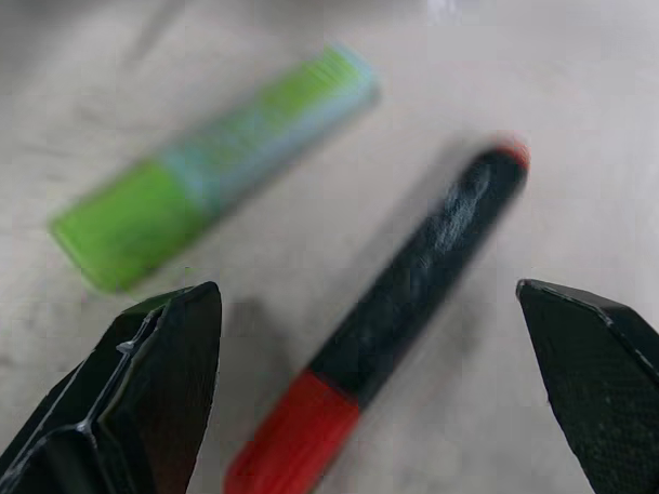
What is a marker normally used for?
It is used for writing or drawing on surfaces.
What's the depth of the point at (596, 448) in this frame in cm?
7.3 cm
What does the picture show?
Two black gripper fingers are over a pale surface with a black and red marker and a green and pale blue tube-shaped object lying on it.
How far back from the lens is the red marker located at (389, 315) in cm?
11.2 cm
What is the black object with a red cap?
A marker pen
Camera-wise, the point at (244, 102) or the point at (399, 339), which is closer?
the point at (399, 339)
